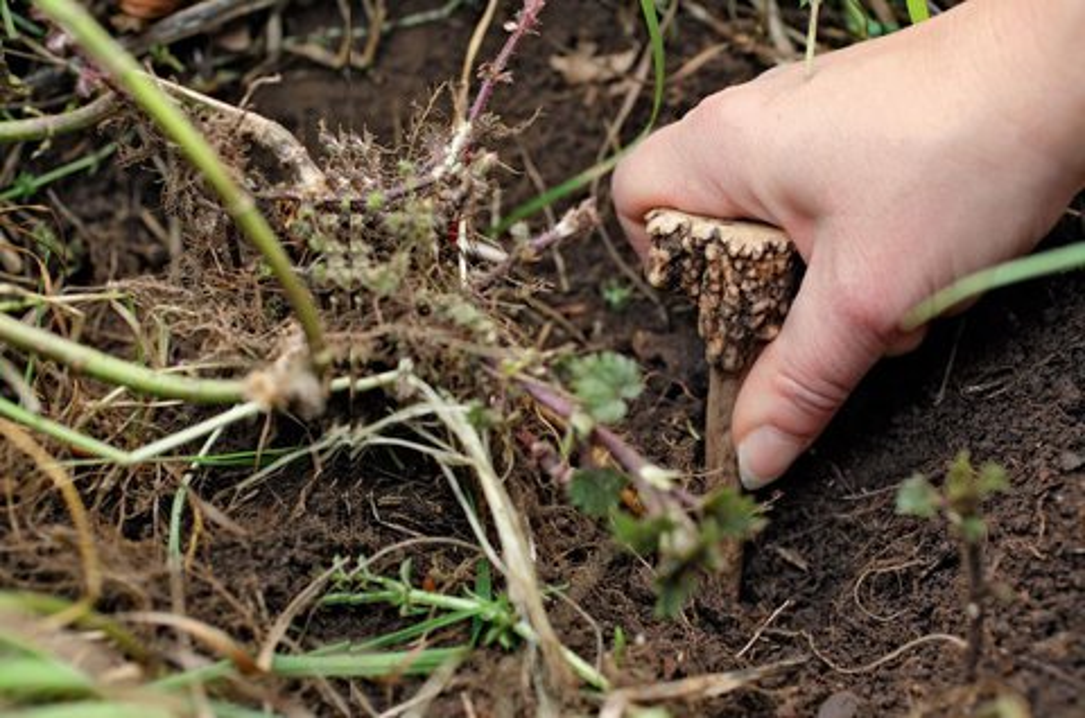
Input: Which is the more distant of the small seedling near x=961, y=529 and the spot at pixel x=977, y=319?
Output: the spot at pixel x=977, y=319
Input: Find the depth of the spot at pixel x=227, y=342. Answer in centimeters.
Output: roughly 55.1cm
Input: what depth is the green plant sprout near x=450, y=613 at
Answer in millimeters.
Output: roughly 539mm
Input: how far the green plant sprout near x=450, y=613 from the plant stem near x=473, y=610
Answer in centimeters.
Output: roughly 1.3cm
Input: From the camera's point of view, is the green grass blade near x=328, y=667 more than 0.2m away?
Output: yes
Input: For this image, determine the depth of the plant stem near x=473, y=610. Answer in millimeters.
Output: roughly 529mm
